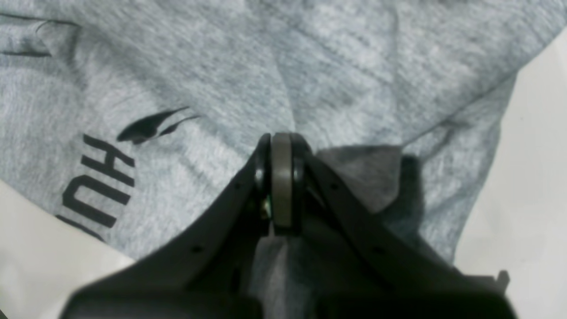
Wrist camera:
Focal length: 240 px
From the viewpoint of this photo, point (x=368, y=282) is 53 millimeters away.
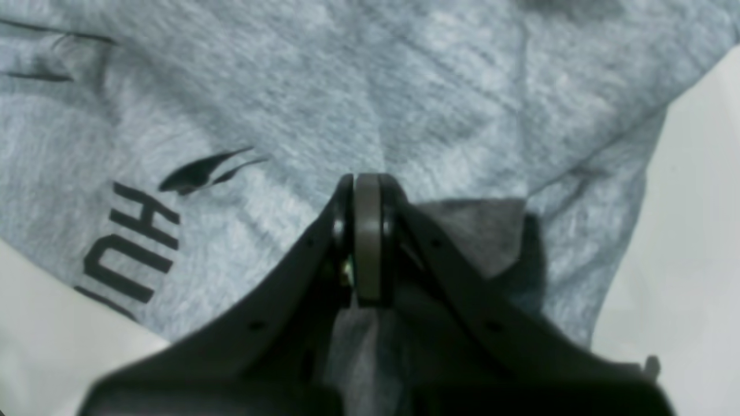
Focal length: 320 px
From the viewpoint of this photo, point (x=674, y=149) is 110 millimeters away.
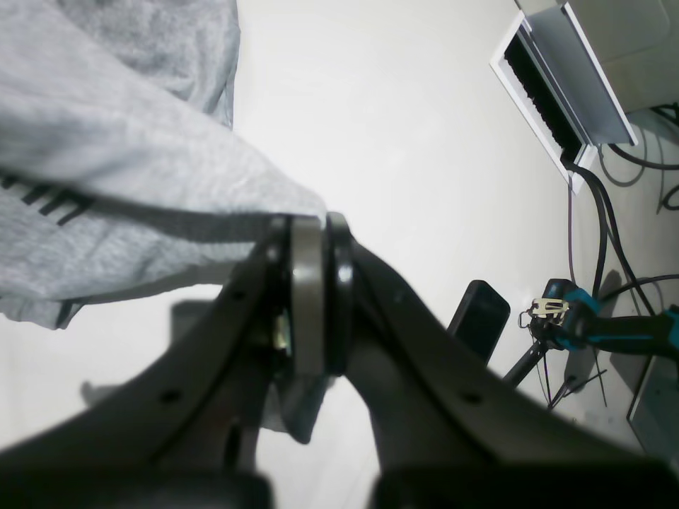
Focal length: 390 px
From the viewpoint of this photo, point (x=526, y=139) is 527 millimeters away.
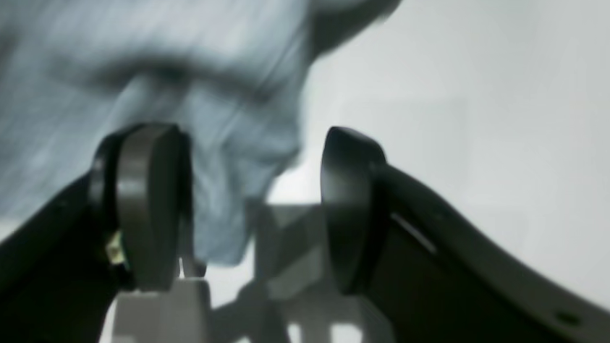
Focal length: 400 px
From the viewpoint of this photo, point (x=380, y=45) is 150 millimeters away.
